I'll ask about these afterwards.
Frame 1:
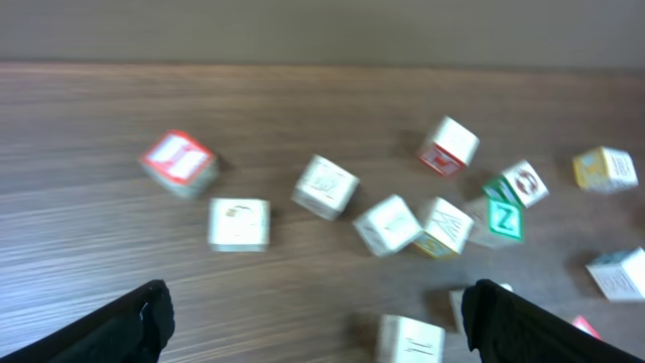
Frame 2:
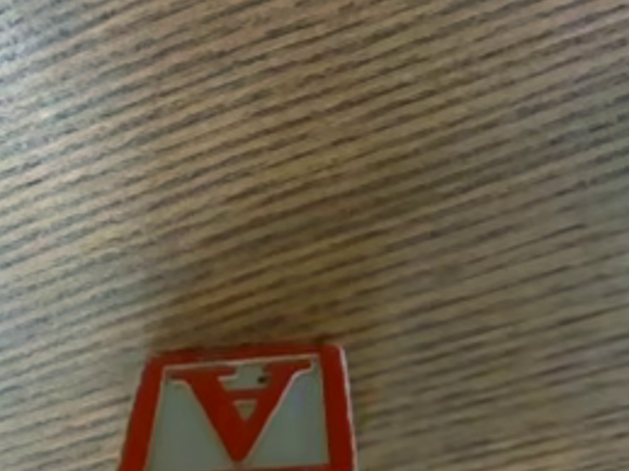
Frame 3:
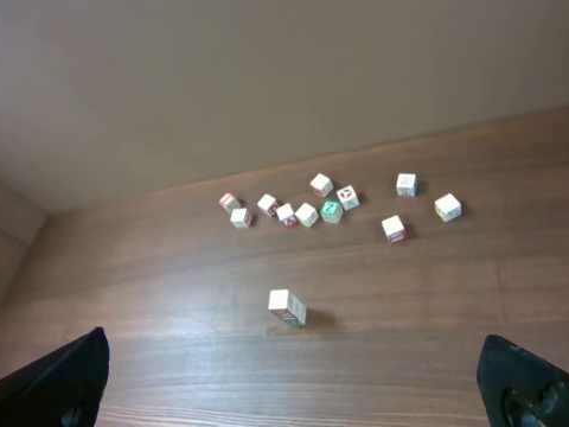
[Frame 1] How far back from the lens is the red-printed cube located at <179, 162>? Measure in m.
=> 0.22 m.
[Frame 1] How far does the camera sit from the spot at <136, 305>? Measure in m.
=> 0.08 m.
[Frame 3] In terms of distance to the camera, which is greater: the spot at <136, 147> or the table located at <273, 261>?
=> The spot at <136, 147>.
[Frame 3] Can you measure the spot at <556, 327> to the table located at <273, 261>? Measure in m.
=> 0.46 m.
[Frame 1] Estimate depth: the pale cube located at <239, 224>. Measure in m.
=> 0.21 m.
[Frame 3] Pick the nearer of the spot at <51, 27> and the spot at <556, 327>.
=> The spot at <556, 327>.
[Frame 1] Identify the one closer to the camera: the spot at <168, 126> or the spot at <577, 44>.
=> The spot at <168, 126>.
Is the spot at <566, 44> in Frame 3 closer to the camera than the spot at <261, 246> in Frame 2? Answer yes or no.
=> No.
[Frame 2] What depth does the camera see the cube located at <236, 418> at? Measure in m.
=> 0.10 m.
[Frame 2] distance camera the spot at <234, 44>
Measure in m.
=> 0.10 m.
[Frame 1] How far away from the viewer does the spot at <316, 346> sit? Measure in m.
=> 0.22 m.
